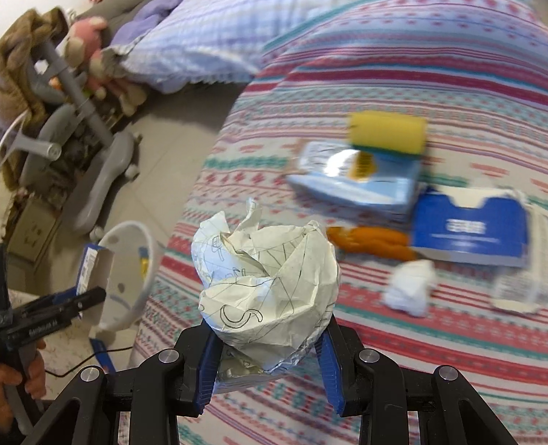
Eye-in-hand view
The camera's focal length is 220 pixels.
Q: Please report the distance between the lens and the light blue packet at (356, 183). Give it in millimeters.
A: 168 millimetres
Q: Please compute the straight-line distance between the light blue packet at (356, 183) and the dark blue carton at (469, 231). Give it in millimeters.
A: 93 millimetres
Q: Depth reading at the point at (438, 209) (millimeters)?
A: 153 millimetres
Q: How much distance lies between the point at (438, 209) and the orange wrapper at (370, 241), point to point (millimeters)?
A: 59 millimetres
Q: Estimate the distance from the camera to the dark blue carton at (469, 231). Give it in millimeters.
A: 135 millimetres
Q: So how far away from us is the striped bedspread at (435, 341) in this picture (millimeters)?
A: 146 millimetres
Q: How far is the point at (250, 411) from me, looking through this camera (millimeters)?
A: 180 millimetres
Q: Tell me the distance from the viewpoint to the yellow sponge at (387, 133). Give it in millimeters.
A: 142 millimetres
